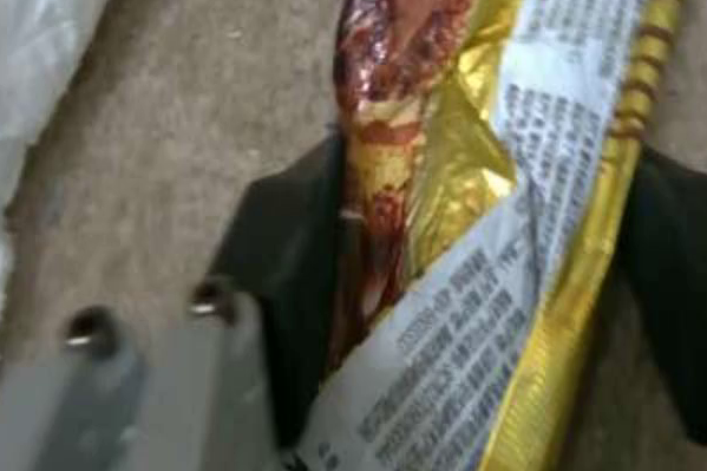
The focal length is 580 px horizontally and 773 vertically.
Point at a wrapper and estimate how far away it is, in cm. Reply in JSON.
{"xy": [492, 118], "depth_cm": 11.8}
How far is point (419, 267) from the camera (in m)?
0.114
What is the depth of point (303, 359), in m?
0.094
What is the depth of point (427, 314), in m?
0.112
